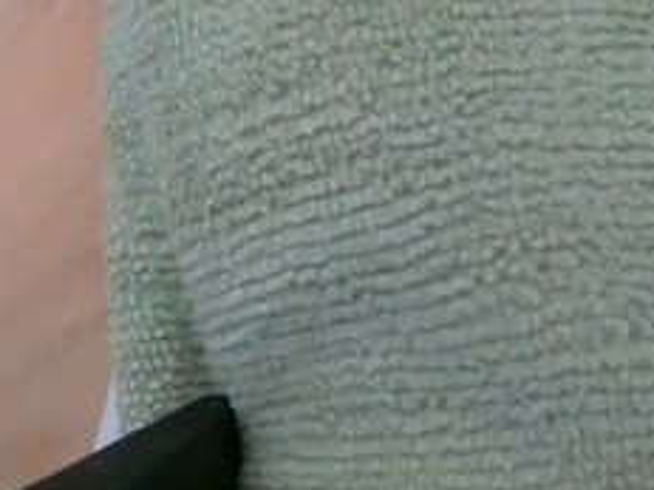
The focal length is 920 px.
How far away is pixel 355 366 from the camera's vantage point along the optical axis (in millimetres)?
104

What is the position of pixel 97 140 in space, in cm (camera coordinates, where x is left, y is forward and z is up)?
(3.0, 13.2, 1.4)

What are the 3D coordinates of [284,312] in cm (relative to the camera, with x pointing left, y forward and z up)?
(0.4, 10.6, -0.8)

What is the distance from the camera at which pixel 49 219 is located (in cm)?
13.0

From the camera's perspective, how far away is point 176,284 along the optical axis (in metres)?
0.112

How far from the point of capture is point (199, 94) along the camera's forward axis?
11.5 centimetres

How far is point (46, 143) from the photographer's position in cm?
13.3

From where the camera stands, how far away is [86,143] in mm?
132

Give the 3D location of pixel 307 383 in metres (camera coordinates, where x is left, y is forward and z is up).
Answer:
(0.002, 0.105, -0.016)

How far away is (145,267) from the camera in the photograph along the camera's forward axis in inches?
4.48

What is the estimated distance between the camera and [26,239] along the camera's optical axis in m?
0.130

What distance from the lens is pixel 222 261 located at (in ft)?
0.358
